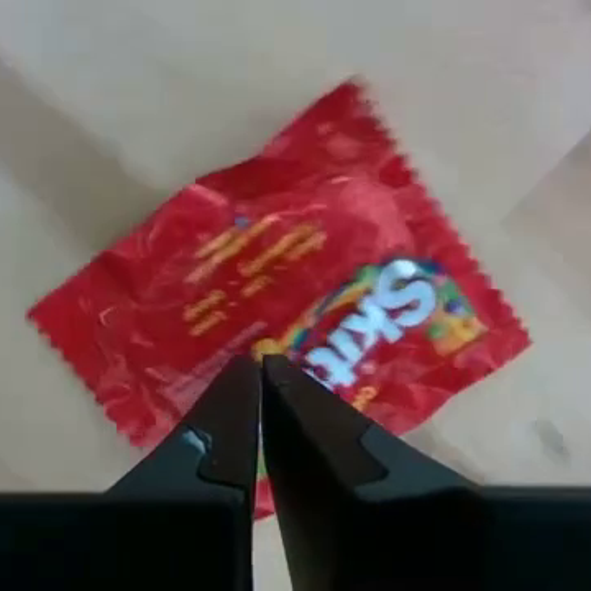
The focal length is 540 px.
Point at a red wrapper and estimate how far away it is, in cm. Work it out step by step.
Pixel: (299, 260)
Edges: (120, 429), (440, 211)
Apparent size = sqrt((440 - 120)^2 + (429 - 211)^2) = 387 px
Actual size ≈ 8.6 cm
Distance from the camera = focal length * actual size / apparent size = 540 * 8.6 / 387 = 12.0 cm
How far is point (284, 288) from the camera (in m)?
0.11
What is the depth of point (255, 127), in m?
0.11
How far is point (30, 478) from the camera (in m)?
0.13
